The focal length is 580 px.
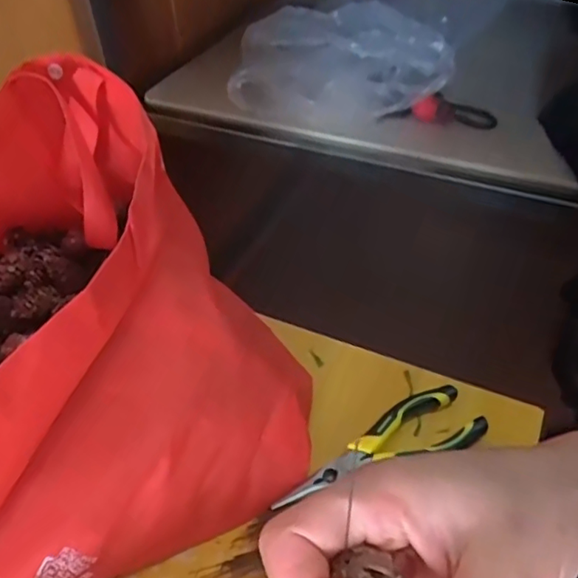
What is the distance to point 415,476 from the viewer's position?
180mm

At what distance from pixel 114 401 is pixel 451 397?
249mm

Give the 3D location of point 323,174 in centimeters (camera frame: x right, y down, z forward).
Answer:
(4.2, -13.8, 70.2)

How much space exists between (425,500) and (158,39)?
879 millimetres

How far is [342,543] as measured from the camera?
17.1cm

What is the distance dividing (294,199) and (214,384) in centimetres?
46.4

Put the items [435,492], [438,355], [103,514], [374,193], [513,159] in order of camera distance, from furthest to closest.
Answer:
1. [438,355]
2. [374,193]
3. [513,159]
4. [103,514]
5. [435,492]

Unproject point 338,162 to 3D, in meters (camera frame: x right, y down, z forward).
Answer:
(0.056, -0.142, 0.658)

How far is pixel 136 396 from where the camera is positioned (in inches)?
13.12

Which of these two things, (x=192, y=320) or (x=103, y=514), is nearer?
(x=103, y=514)

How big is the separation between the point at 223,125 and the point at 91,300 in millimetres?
500

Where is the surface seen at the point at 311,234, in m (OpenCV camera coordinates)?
(0.032, -0.077, 0.828)

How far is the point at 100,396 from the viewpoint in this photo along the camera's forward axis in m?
0.322

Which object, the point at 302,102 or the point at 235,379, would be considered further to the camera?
the point at 302,102

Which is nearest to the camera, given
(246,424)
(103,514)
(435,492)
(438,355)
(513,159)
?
(435,492)

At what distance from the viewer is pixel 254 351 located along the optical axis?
39.2 centimetres

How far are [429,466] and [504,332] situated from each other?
2.347ft

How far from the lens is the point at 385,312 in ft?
2.923

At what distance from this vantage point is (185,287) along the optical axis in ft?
1.251

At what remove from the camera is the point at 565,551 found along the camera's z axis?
177 mm

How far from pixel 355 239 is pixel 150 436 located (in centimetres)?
51.8

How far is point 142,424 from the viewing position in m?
0.327

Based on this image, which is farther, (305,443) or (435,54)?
(435,54)
